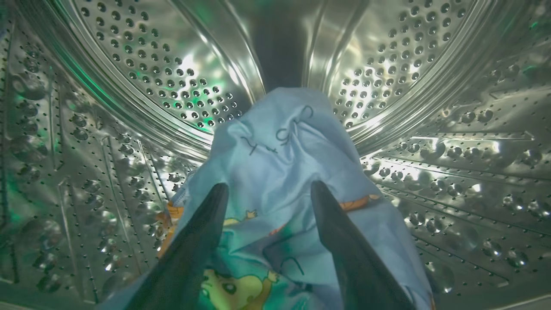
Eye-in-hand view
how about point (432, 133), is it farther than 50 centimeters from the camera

No.

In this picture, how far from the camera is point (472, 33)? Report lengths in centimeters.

Maybe 21.4 centimeters.

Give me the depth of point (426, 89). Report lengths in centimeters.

25.1 centimeters.

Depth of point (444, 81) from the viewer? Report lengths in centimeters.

Its depth is about 24.0 centimeters.

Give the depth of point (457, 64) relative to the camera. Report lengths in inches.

9.0 inches or so.

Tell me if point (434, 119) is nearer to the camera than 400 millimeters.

Yes.

